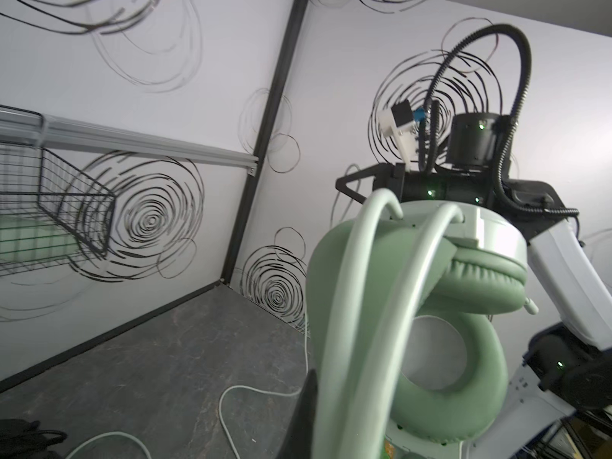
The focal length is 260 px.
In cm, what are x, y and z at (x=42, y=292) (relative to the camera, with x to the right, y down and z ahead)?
(-47.6, 10.7, 50.5)

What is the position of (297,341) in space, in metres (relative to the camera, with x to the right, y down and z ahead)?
(-0.021, 0.321, 0.781)

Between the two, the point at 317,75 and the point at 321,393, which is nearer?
the point at 321,393

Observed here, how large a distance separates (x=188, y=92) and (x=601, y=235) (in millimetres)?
974

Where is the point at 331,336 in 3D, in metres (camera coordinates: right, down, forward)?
(0.007, 0.028, 0.070)

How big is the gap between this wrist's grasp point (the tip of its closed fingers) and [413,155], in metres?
0.334

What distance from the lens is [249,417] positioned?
1.769 ft

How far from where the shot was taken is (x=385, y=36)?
2.216 feet

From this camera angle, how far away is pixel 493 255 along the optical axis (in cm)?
11.9

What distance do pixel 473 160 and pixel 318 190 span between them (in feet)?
1.730

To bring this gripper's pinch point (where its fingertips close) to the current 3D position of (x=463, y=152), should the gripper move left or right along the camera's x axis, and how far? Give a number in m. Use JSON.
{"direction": "right", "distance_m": 0.196}

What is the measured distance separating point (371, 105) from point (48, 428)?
900mm

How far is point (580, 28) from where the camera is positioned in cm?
51.8

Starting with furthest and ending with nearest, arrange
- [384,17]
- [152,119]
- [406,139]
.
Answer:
[384,17]
[152,119]
[406,139]

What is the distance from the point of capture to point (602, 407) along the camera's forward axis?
1.016 feet

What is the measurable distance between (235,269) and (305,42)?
2.432 feet

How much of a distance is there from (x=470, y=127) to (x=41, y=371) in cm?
82.5

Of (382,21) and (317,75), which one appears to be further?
(317,75)

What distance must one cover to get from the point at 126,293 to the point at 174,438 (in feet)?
1.112

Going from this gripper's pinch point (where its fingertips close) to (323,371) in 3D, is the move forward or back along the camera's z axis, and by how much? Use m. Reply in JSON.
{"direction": "back", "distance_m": 0.026}

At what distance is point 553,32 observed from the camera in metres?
0.530

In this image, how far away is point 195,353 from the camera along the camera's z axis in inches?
25.16

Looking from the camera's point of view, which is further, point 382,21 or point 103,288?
point 382,21

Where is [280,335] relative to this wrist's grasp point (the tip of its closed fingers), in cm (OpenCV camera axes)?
(-7.9, 25.0, 68.9)

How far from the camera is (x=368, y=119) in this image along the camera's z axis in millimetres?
717

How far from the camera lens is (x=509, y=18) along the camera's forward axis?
562 millimetres

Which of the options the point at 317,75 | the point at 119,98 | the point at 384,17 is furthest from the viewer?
the point at 317,75
